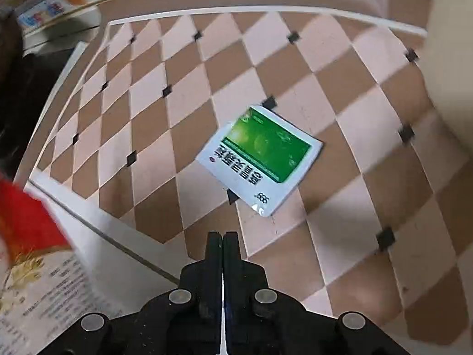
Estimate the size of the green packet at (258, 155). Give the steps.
True size: about 6.7 cm
Endpoints: (230, 190), (286, 121)
Size in the image = sqrt((286 - 230)^2 + (190 - 121)^2) = 89 px
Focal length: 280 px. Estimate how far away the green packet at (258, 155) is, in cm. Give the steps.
Depth = focal length * true size / size in the image = 280 * 6.7 / 89 = 21.1 cm
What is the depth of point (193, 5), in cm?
30.3
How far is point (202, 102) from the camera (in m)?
0.25
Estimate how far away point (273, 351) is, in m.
0.06
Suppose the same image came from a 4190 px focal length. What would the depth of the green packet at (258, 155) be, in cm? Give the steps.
Depth = focal length * true size / size in the image = 4190 * 6.7 / 89 = 315.4 cm
